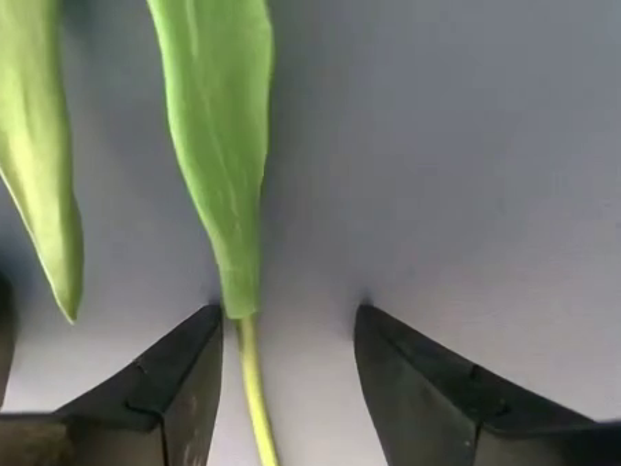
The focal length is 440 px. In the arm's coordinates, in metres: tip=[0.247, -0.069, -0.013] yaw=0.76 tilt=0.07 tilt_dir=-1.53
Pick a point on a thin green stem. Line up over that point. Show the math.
Thin green stem: pixel (256, 399)
Where the gripper would land: (290, 324)
Offset right in the image ≈ -0.008 m
Offset up in the image ≈ -0.021 m
Image right, in the arm's axes = (cos(yaw), sin(yaw)) = (cos(0.76), sin(0.76)) = (0.725, 0.689)
Image up, in the arm's axes = (-sin(yaw), cos(yaw)) = (-0.689, 0.725)
Move = offset right × image right + offset up × image up = -0.008 × (0.725, 0.689) + (-0.021) × (-0.689, 0.725) = (0.009, -0.021) m
Target = tip + move = (0.247, -0.069) + (0.009, -0.021) = (0.256, -0.090) m
Distance to move = √(0.009² + (-0.021)²) = 0.023 m
Already lined up (within 0.02 m)? 0.023 ≥ 0.02, so no
